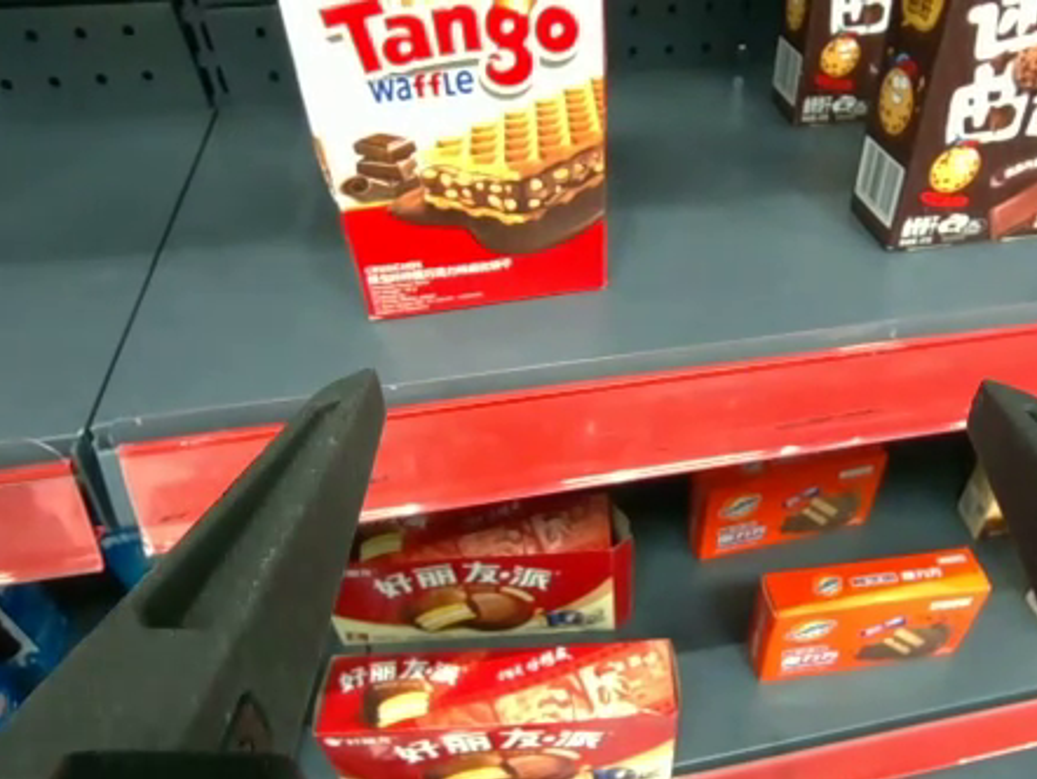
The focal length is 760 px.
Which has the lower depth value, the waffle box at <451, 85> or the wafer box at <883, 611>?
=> The waffle box.
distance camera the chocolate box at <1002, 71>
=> 28.6 centimetres.
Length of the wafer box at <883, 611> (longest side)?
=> 17.8 centimetres.
